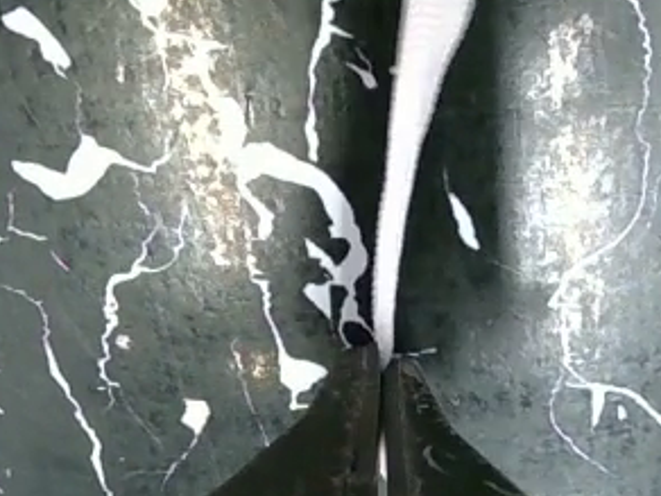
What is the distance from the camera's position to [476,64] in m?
0.129

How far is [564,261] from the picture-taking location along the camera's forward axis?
0.460ft

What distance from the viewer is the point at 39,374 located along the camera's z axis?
158 millimetres

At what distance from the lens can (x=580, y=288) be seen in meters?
0.142

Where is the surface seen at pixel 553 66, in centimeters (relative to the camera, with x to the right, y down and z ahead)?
(3.3, -2.7, 12.8)

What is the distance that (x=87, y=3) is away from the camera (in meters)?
0.130

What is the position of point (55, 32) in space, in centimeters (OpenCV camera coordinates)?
(-4.0, -3.1, 13.2)

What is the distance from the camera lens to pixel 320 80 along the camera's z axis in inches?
5.19

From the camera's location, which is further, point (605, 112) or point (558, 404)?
point (558, 404)

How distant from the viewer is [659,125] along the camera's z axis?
130 millimetres

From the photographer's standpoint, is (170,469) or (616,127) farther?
(170,469)

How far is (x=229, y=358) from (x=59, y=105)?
5.0 cm

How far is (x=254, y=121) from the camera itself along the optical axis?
135mm

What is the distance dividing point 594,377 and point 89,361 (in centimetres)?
8.7

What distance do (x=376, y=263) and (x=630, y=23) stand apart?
53 mm

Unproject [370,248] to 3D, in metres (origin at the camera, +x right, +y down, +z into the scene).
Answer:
(0.007, 0.000, 0.142)

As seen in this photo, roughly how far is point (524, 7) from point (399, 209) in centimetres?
3.6

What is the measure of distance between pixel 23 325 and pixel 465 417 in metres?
0.078

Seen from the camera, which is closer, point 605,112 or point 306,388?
point 605,112

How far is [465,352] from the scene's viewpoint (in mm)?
149

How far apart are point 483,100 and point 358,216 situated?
0.087 feet
